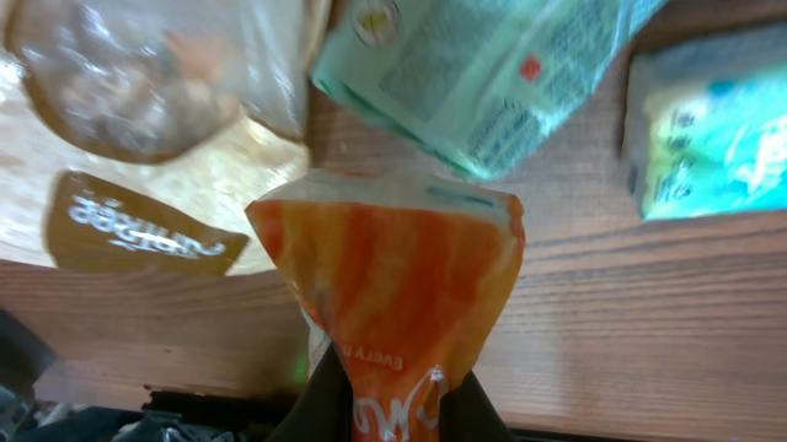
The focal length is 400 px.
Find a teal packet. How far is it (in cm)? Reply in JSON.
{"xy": [706, 114], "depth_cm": 10.9}
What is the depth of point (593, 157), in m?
0.154
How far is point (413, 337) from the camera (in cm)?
6.8
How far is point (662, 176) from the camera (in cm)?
12.5
